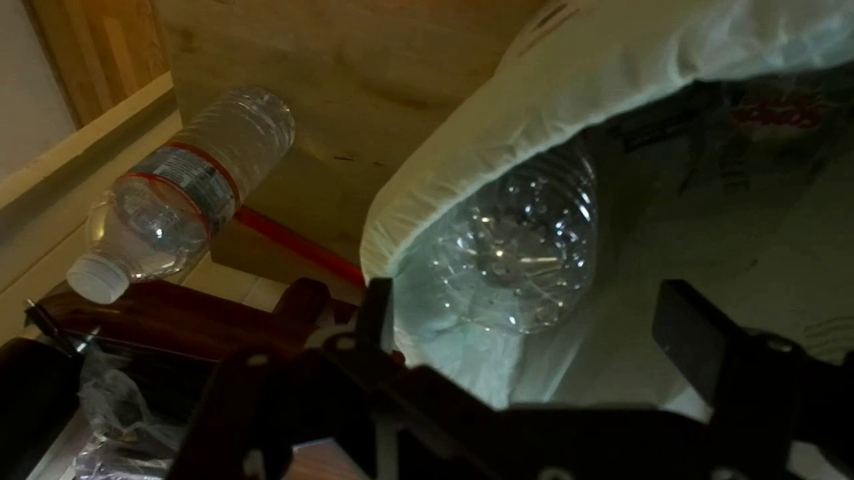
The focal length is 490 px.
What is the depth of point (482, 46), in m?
0.33
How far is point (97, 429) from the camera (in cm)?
38.1
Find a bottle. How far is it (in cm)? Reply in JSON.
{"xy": [158, 215], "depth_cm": 28.5}
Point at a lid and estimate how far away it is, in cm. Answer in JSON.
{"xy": [96, 277], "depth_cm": 26.4}
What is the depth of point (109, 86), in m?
1.57
